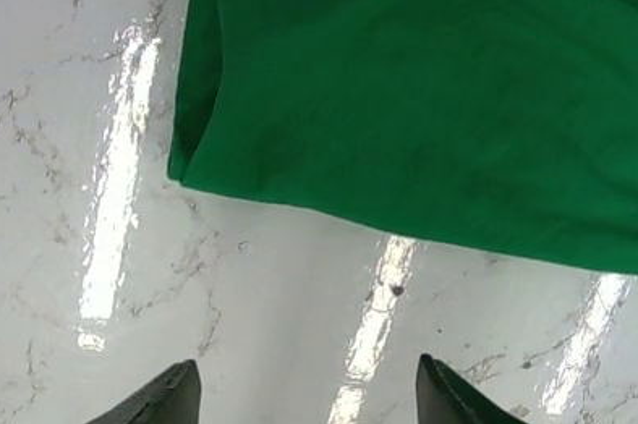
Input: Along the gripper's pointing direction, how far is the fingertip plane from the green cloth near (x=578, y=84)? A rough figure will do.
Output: 13 cm.
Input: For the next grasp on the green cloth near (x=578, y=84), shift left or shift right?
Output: Right, as far as I can tell.
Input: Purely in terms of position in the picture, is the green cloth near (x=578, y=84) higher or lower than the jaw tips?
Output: In the picture, the green cloth near (x=578, y=84) appears higher than the jaw tips.
